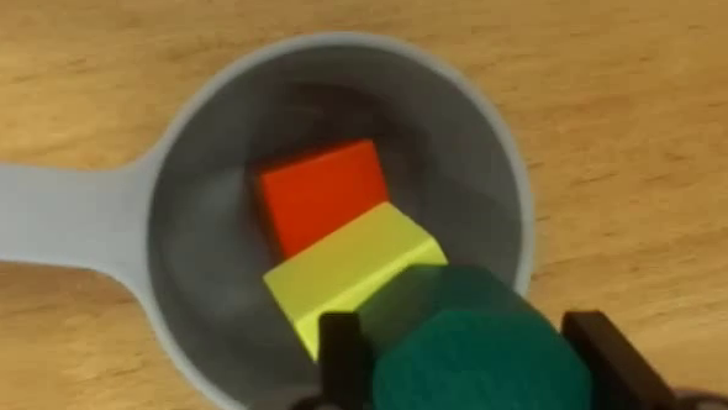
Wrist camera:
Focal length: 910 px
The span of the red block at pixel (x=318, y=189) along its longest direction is 30 millimetres.
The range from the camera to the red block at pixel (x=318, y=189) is 209 millimetres.
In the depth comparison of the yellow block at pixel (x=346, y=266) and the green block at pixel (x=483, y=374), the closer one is the green block.
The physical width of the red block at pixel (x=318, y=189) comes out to 18 millimetres.
